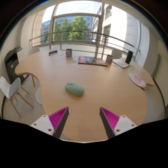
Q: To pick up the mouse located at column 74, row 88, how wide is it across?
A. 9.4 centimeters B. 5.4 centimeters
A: B. 5.4 centimeters
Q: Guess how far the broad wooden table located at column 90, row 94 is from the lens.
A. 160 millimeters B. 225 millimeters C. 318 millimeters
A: C. 318 millimeters
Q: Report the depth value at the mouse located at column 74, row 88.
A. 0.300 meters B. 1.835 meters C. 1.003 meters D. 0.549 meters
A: A. 0.300 meters
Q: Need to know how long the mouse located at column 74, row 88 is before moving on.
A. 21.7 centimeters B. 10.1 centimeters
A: B. 10.1 centimeters
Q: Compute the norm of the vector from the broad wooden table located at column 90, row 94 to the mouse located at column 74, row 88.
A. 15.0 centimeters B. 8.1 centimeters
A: B. 8.1 centimeters
